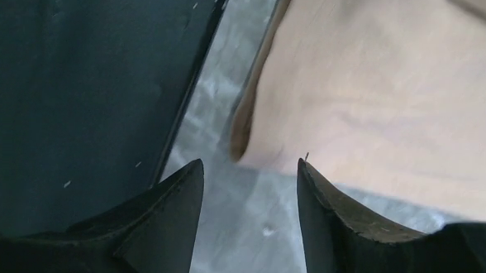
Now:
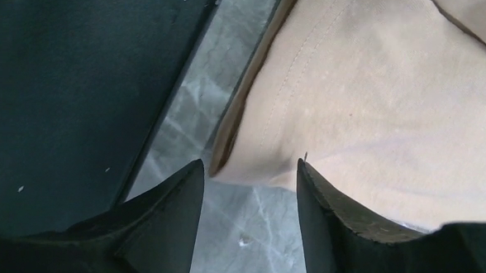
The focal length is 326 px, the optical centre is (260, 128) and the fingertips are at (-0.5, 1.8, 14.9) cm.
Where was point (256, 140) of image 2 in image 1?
[271, 126]
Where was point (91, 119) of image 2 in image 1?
[121, 119]
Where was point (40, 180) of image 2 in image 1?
[83, 176]
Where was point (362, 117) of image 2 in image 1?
[371, 100]
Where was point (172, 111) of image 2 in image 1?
[191, 107]
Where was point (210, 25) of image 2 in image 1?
[219, 27]
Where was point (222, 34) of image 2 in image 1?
[230, 34]
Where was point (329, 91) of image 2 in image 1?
[336, 77]
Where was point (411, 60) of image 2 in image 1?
[414, 42]
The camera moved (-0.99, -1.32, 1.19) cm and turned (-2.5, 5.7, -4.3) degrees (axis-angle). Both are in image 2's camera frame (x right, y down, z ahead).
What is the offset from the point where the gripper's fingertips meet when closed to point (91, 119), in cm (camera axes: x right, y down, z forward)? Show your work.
In image 1: (121, 119)
Lens distortion: small
Corrected for the turn = (121, 119) rotated by (2.5, -5.7, 4.3) degrees = (82, 92)
Shift in y = 92 - 119 = -27 px
Pixels from centre = 92 - 128 = -36 px
Depth = (focal length * move down - pixels from centre * move ahead) / shift = (326 * (-1.32) - (-36) * 1.19) / (-27) = (-430.32 - (-42.84)) / (-27) = -387.48 / (-27) = 14.4 cm
Right of the camera = (x - centre x) * depth / focal length = (91 - 260) * 14.4 / 326 = -7.5 cm
Down from the camera = (y - centre y) * depth / focal length = (119 - 128) * 14.4 / 326 = -0.4 cm
Offset = (right, down, depth) - fingertips = (-7.5, -0.4, 14.4) - (-0.5, 1.8, 14.9) = (-7.0, -2.2, -0.5) cm
Between the fingers? no
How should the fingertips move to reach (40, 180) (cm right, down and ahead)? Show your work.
In image 1: (83, 176)
Lens distortion: small
Corrected for the turn = (83, 176) rotated by (2.5, -5.7, 4.3) degrees = (37, 149)
Shift in y = 149 - 180 = -31 px
Pixels from centre = 149 - 128 = 21 px
Depth = (focal length * move down - pixels from centre * move ahead) / shift = (326 * (-1.32) - 21 * 1.19) / (-31) = (-430.32 - 24.99) / (-31) = -455.31 / (-31) = 14.7 cm
Right of the camera ~ -10.1 cm
Down from the camera ~ 2.4 cm
Offset = (right, down, depth) - fingertips = (-10.1, 2.4, 14.7) - (-0.5, 1.8, 14.9) = (-9.6, 0.6, -0.2) cm
Between the fingers? no
